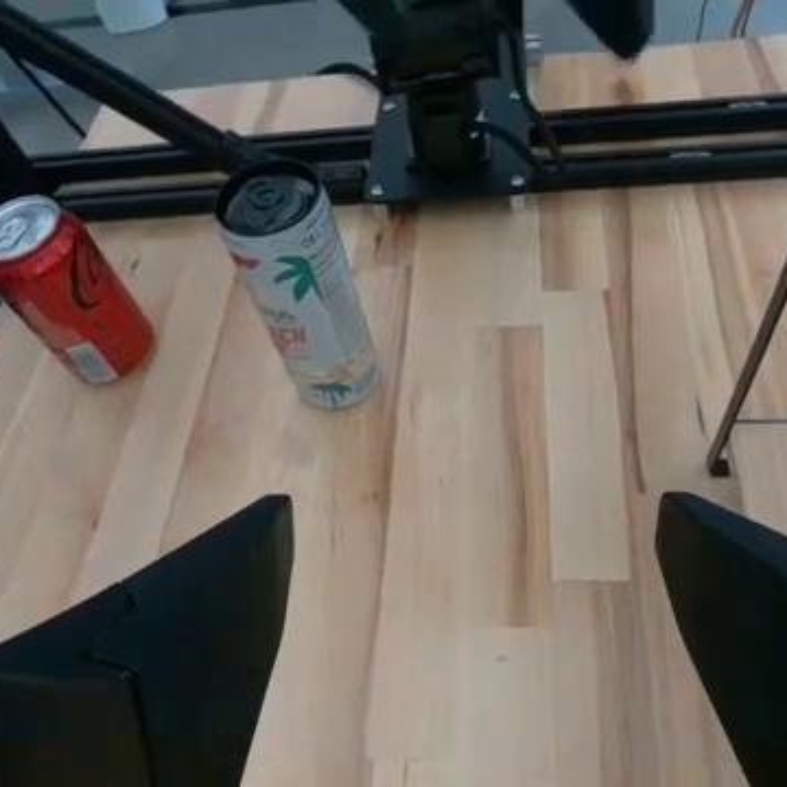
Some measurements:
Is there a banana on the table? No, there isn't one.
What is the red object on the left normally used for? It is normally used to hold a drink.
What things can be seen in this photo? A red can, a tall pale can with a palm tree design, black gripper fingers, black metal rails and a wooden tabletop are in view.
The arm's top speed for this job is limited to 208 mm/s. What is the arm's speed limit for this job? The arm's speed limit is 208 mm/s.
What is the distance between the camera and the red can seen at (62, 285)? 43.5 cm.
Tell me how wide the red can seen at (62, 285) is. 6.3 cm.
